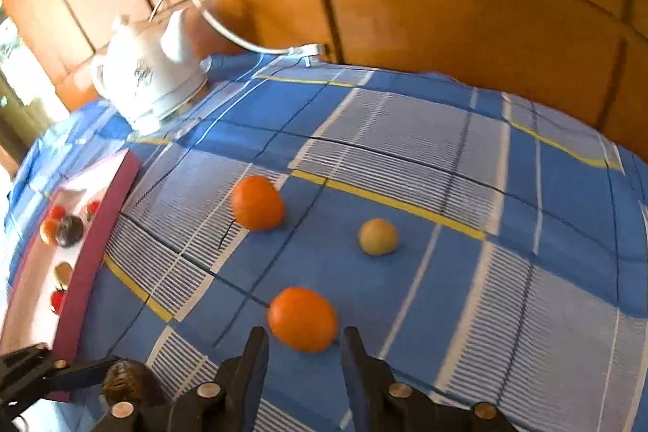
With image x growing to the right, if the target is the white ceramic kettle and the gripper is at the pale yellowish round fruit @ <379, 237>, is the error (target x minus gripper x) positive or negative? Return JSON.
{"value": "negative"}
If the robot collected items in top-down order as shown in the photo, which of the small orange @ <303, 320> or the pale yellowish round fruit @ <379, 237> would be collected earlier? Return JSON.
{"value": "the pale yellowish round fruit"}
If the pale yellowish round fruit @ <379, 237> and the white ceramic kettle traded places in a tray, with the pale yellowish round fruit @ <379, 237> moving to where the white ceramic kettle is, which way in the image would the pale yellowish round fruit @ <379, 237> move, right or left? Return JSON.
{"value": "left"}
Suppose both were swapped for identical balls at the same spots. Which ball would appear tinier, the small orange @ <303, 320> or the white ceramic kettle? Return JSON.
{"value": "the white ceramic kettle"}
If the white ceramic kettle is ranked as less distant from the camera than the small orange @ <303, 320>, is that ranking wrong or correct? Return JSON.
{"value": "wrong"}
